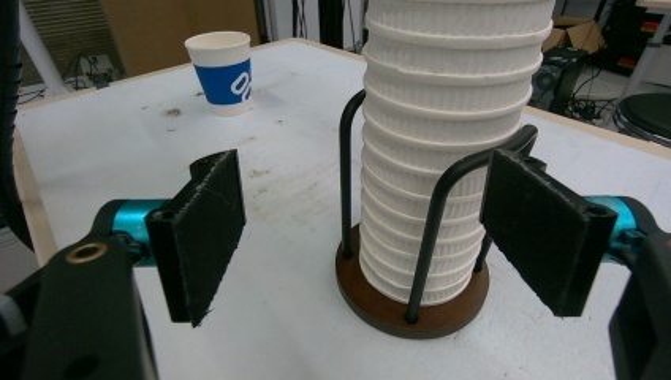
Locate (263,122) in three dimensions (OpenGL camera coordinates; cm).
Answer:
(-9.3, 8.6, -44.6)

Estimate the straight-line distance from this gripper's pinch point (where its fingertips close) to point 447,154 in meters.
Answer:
0.058

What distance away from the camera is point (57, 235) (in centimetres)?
29.0

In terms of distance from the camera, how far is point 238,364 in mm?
200

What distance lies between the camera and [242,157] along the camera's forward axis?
380 millimetres

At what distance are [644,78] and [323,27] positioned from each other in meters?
1.402

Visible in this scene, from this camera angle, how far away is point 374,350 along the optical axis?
0.204 meters

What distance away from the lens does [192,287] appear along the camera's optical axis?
0.074 metres

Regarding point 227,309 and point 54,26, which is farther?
point 54,26

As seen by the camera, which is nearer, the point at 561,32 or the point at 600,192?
the point at 600,192

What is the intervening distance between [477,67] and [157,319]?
0.235m

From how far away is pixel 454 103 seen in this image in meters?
0.135

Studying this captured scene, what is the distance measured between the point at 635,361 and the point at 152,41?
2234 millimetres

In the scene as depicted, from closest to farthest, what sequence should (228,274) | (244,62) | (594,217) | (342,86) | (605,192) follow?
(594,217) → (228,274) → (605,192) → (244,62) → (342,86)

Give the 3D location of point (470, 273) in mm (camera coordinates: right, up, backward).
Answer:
(85, -53, -217)

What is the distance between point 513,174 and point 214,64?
407 mm

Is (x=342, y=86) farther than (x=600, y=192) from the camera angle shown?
Yes

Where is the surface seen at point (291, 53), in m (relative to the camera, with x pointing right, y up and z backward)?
(-0.087, 0.273, -0.687)

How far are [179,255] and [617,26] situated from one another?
3167mm

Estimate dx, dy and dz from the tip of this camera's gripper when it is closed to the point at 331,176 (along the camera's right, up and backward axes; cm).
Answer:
(-1.3, 1.9, -23.4)

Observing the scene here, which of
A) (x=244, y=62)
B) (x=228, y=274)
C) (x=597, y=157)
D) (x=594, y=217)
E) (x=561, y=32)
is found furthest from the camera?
(x=561, y=32)

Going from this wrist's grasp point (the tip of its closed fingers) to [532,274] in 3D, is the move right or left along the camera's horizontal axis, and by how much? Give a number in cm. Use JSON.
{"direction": "right", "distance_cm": 4.0}

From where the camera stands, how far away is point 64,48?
214.1 centimetres

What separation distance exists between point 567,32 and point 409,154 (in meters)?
2.534

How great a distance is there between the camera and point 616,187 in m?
0.322

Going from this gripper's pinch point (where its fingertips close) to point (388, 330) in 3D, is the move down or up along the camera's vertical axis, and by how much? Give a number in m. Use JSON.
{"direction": "down", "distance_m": 0.079}

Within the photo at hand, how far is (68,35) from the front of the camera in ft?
6.967
